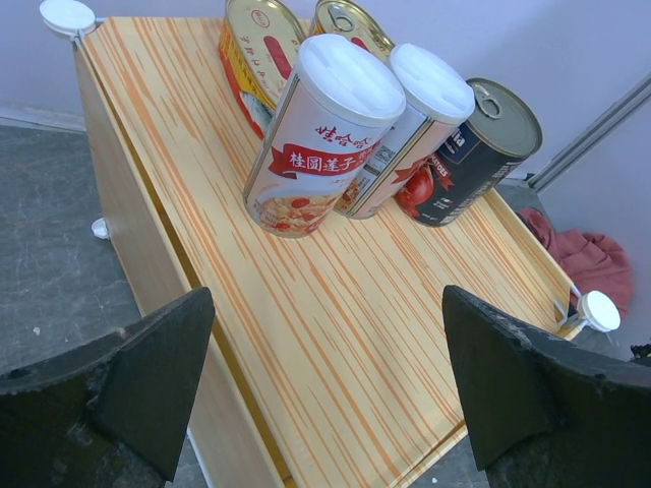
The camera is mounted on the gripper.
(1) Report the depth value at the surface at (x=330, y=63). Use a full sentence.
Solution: Relative to the camera, the surface at (x=330, y=63) sits at a depth of 209 mm.
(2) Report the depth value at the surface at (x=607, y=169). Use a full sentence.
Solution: Relative to the camera, the surface at (x=607, y=169) sits at a depth of 843 mm.
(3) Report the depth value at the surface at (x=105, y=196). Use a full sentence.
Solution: Relative to the camera, the surface at (x=105, y=196) sits at a depth of 443 mm.
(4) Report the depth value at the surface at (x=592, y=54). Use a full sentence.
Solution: Relative to the camera, the surface at (x=592, y=54) sits at a depth of 681 mm.
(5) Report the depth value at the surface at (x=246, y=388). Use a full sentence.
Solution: Relative to the camera, the surface at (x=246, y=388) sits at a depth of 217 mm.
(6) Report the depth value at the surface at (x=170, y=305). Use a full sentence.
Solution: Relative to the camera, the surface at (x=170, y=305) sits at a depth of 121 mm.
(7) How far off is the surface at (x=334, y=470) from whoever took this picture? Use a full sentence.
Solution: Looking through the camera, the surface at (x=334, y=470) is about 209 mm away.
